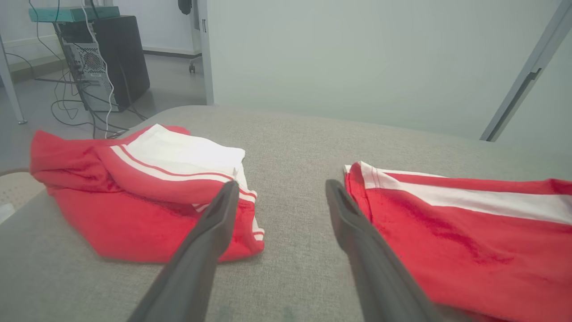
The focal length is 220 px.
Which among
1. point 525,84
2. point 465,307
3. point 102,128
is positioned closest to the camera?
point 465,307

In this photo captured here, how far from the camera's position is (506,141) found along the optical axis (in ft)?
2.348

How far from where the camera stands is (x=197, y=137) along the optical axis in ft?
0.947

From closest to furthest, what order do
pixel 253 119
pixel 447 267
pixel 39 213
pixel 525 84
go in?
pixel 447 267, pixel 39 213, pixel 253 119, pixel 525 84

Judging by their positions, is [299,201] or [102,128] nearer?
[299,201]

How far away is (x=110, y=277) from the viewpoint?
168 mm

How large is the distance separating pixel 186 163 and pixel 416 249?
0.780ft

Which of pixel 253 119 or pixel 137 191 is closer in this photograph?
pixel 137 191

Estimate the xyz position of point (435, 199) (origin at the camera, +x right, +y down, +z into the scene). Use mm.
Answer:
(163, 46, 238)

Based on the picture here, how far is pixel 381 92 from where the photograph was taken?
70.3 centimetres

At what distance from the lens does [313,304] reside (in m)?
0.164

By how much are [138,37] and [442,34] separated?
158.7cm

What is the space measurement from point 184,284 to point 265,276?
0.439 feet

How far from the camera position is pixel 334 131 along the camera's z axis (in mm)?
401

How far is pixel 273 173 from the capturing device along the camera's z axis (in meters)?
0.275

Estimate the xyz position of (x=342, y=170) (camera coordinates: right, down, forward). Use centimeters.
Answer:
(7.5, 1.7, 29.1)

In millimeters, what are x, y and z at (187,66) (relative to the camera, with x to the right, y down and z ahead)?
(-920, -853, 2047)

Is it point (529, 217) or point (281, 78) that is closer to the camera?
point (529, 217)

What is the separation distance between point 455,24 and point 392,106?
268 millimetres

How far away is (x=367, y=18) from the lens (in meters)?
0.599

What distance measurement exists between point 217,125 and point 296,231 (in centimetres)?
25.4

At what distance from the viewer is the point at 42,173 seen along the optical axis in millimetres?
193

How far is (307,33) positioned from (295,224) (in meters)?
0.606
